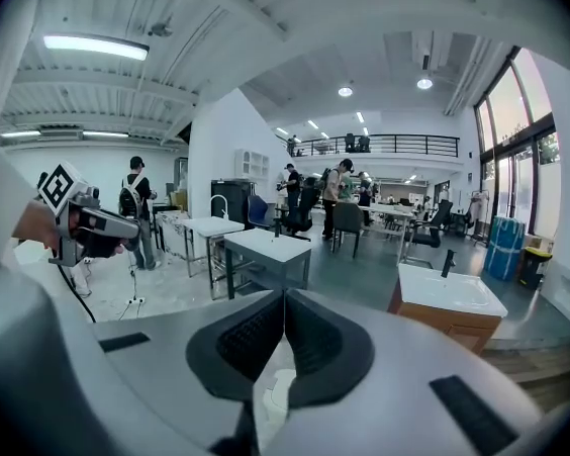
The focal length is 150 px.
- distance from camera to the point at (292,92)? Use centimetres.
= 477.9
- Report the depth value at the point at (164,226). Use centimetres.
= 204.8
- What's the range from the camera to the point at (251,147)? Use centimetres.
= 363.1
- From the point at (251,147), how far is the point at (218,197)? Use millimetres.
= 2215
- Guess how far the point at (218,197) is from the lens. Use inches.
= 85.1
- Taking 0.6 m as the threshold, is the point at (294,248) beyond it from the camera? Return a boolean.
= true
